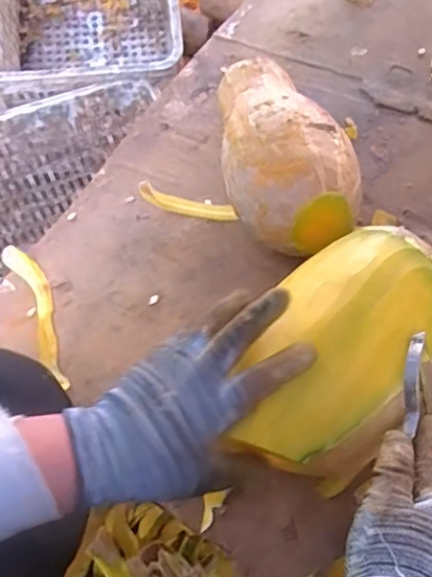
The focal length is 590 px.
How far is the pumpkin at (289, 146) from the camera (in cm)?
59.9
